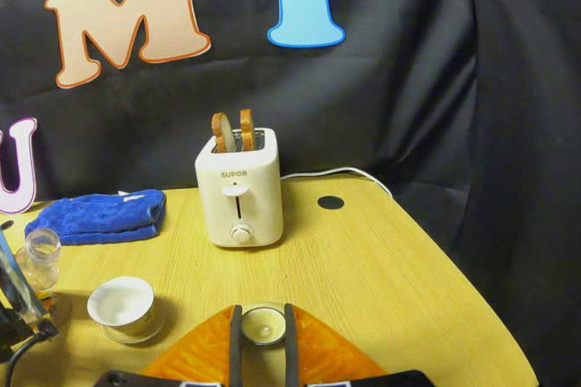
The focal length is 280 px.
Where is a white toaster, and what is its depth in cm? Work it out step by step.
Location: (235, 174)
Endpoints: (199, 191), (279, 185)
Apparent size = sqrt((279 - 199)**2 + (191 - 185)**2) = 80 px
Physical size ~ 11.9 cm
Distance = focal length * physical size / apparent size = 280 * 11.9 / 80 = 41.6 cm
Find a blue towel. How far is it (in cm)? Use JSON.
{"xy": [90, 220], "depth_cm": 51.1}
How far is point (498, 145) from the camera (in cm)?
49.0
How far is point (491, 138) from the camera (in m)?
0.508
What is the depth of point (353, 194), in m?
0.591
